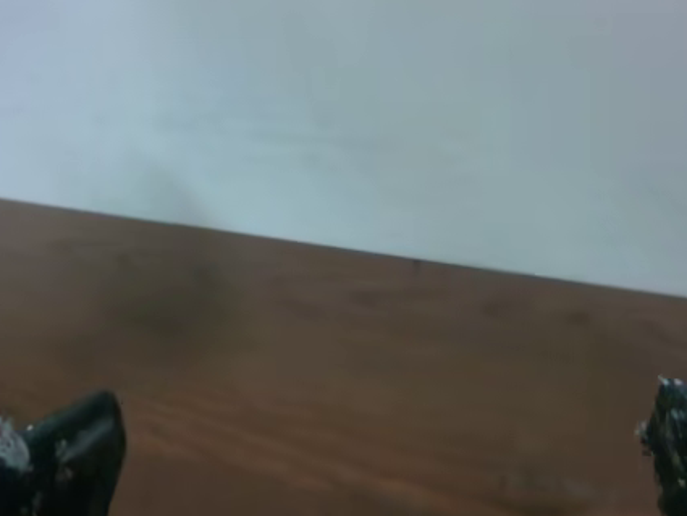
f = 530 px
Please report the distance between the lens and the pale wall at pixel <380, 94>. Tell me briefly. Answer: Around 581 mm.
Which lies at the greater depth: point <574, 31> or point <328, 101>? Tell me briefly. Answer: The farther one is point <328, 101>.
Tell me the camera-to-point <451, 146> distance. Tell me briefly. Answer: The camera is 584 mm from point <451, 146>.
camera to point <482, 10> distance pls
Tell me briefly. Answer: 517 mm, roughly.
